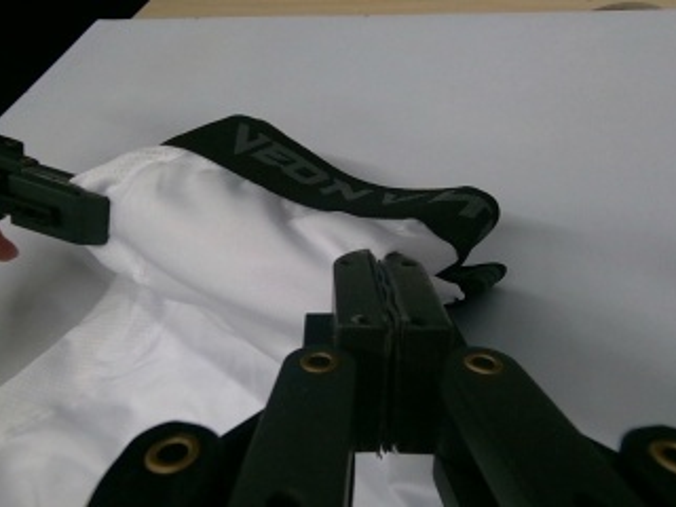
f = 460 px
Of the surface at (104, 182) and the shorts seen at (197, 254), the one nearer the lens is the shorts seen at (197, 254).
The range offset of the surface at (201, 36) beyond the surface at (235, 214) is 26.0cm.
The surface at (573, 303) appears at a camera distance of 15.7cm.
